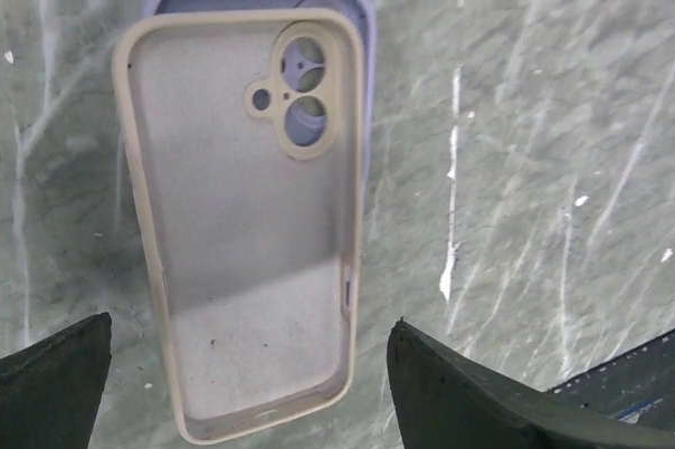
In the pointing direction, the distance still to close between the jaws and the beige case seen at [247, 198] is five centimetres.
